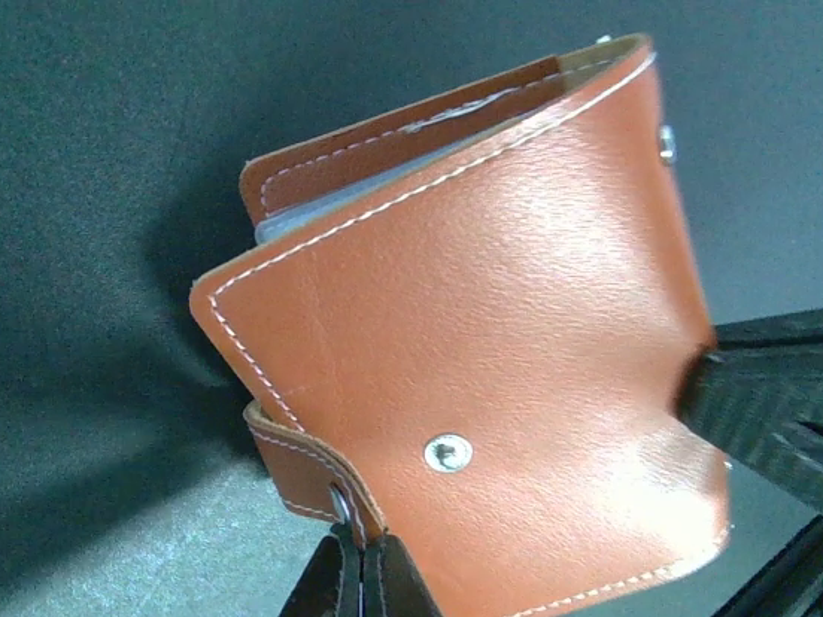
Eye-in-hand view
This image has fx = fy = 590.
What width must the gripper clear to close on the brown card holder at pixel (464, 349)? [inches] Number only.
3.3
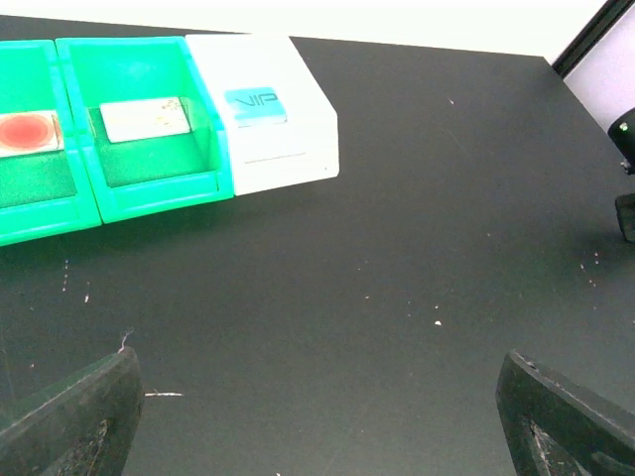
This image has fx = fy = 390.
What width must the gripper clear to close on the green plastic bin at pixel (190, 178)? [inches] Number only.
4.6
